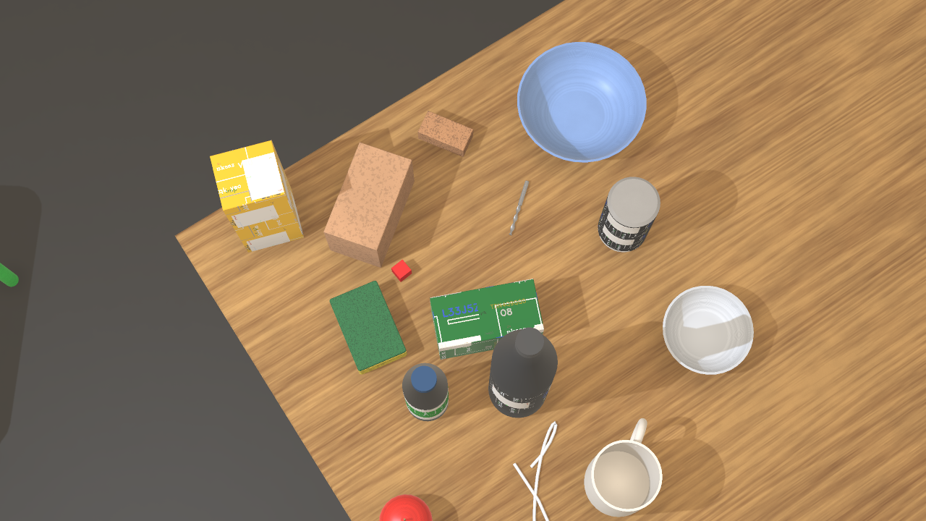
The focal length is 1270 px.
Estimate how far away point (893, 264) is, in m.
1.680
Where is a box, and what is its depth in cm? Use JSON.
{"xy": [483, 317], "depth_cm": 158.6}
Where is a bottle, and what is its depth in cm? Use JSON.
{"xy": [521, 372], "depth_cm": 141.2}
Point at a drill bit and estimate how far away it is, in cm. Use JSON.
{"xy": [519, 205], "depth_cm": 169.7}
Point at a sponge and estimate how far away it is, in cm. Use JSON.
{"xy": [368, 327], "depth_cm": 162.5}
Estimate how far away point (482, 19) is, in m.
2.778
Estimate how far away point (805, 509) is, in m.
1.596
